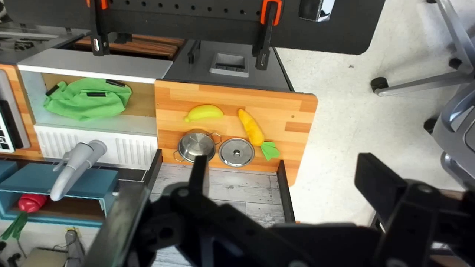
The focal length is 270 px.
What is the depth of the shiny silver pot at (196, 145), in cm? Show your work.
Actual size ≈ 10.0 cm
Edge pixels: (178, 144), (215, 147)
Size in pixels = sqrt((215 - 178)^2 + (147 - 144)^2) = 37 px
Depth = focal length * actual size / size in pixels = 270 * 10.0 / 37 = 73.0 cm
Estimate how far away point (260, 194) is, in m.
0.714
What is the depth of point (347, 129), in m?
1.322
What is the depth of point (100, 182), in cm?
69.5
